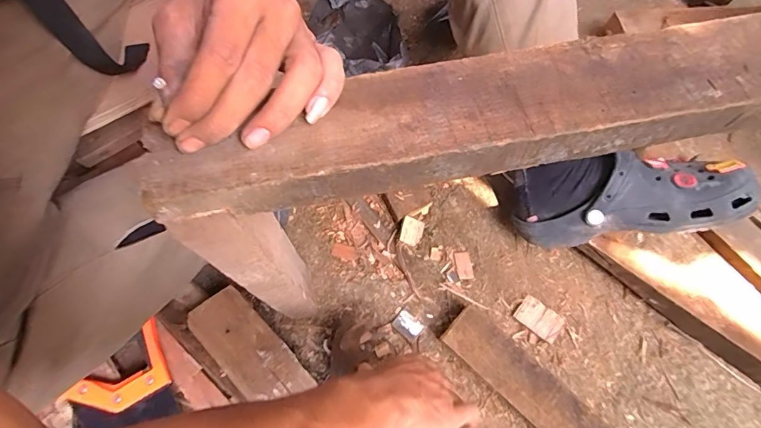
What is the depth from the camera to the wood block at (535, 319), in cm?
56.8
